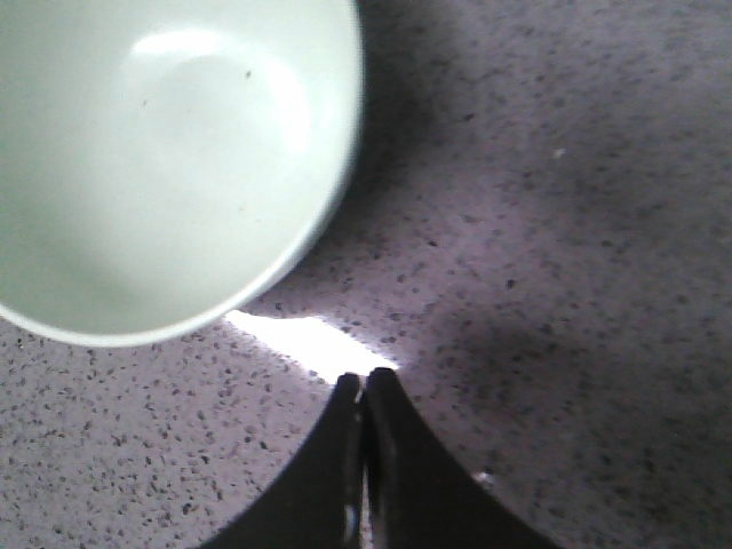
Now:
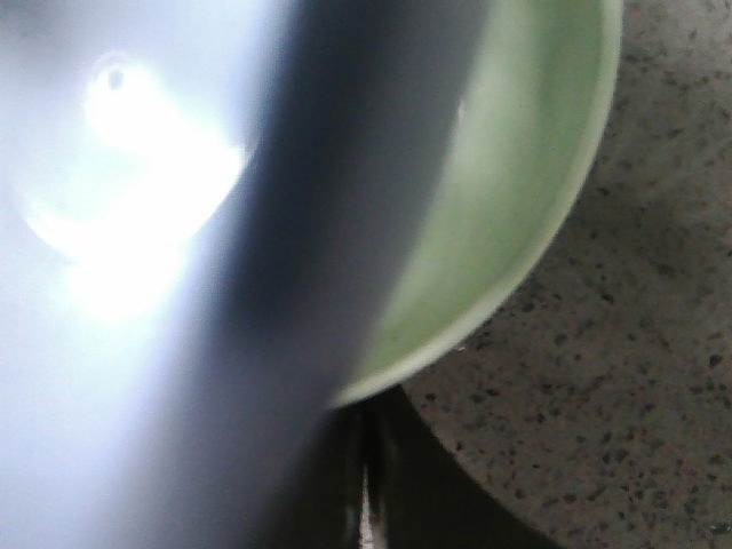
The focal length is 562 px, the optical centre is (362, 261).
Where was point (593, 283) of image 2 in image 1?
[419, 233]
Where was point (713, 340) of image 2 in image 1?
[504, 268]
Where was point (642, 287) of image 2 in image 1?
[454, 234]
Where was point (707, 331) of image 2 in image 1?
[500, 262]
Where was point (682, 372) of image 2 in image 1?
[484, 294]
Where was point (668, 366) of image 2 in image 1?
[474, 291]
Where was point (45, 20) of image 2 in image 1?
out of view
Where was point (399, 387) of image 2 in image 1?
on the gripper
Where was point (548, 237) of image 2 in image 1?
[334, 190]
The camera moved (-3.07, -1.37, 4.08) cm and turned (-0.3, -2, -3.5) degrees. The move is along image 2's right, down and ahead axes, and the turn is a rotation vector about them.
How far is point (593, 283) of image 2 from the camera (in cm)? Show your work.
In image 1: (419, 233)
Lens distortion: small
Without the rotation = (419, 233) rotated by (0.3, 2, 3.5) degrees = (441, 234)
Shift in x = 441 − 593 = -152 px
Pixels from centre = 441 − 362 = 79 px
Depth = (focal length × move right − pixels from centre × move ahead) / shift = (562 × (-3.07) − 79 × 4.08) / (-152) = (-1725.34 − 322.32) / (-152) = -2047.66 / (-152) = 13.5 cm
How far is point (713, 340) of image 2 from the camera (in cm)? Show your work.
In image 1: (504, 268)
Lens distortion: small
Without the rotation = (504, 268) rotated by (0.3, 2, 3.5) degrees = (524, 274)
Shift in x = 524 − 713 = -189 px
Pixels from centre = 524 − 362 = 162 px
Depth = (focal length × move right − pixels from centre × move ahead) / shift = (562 × (-3.07) − 162 × 4.08) / (-189) = (-1725.34 − 660.96) / (-189) = -2386.3 / (-189) = 12.6 cm
